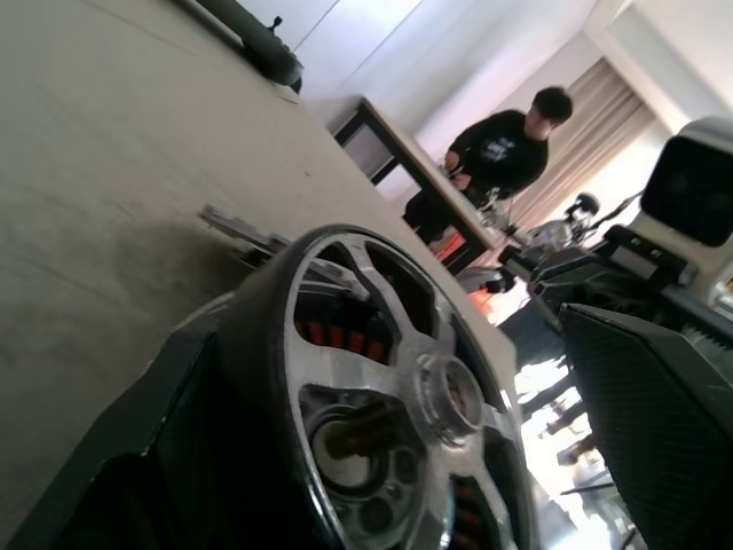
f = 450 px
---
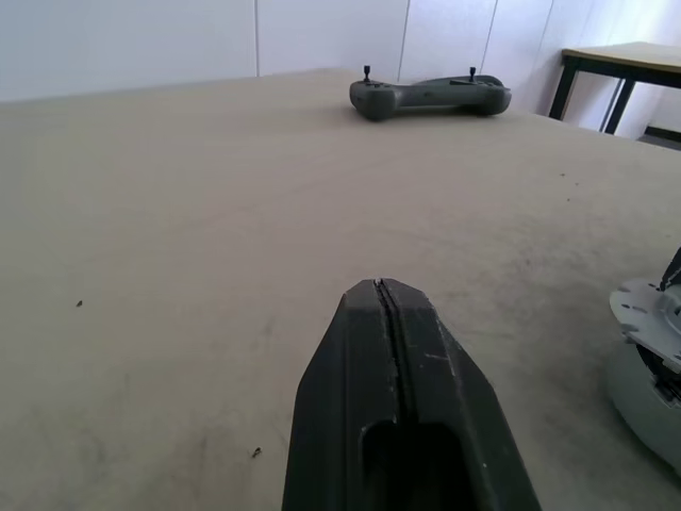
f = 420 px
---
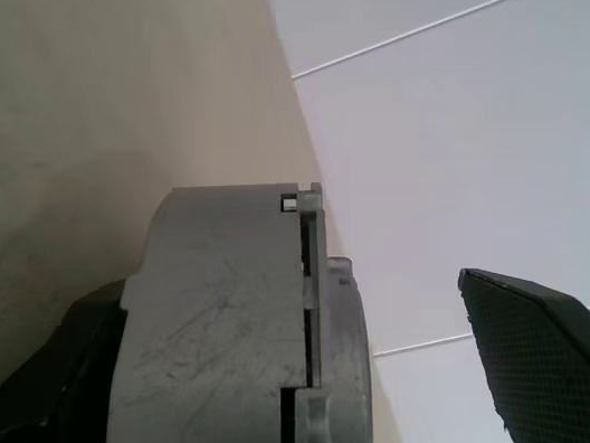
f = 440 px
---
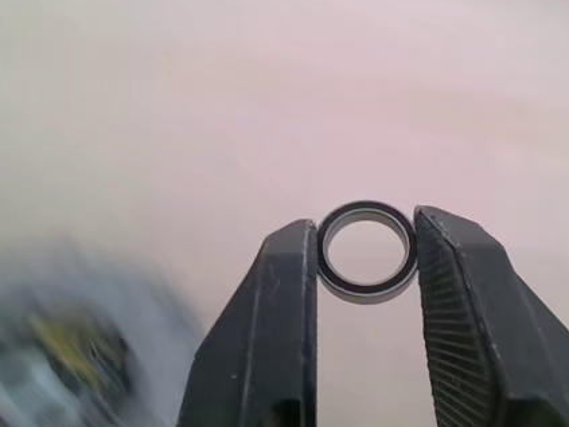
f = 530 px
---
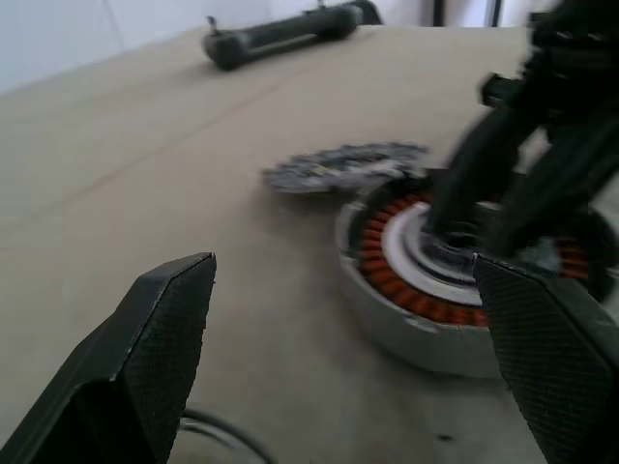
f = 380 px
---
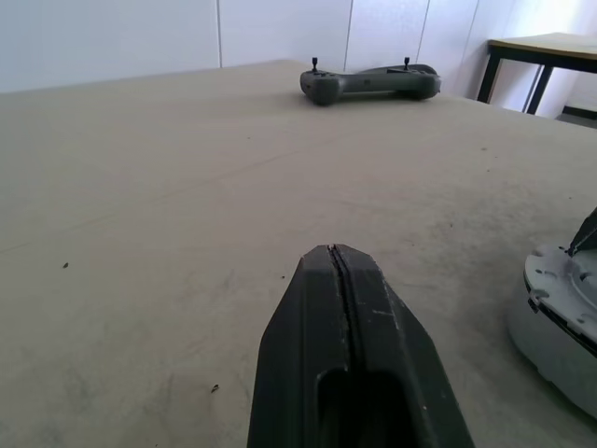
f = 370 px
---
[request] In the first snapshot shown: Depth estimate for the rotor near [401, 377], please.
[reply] roughly 9.3 centimetres
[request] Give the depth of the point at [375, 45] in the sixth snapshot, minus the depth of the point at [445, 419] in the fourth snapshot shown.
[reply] 85.3 centimetres
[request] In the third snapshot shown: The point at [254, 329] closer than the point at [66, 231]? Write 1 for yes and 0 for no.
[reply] 1
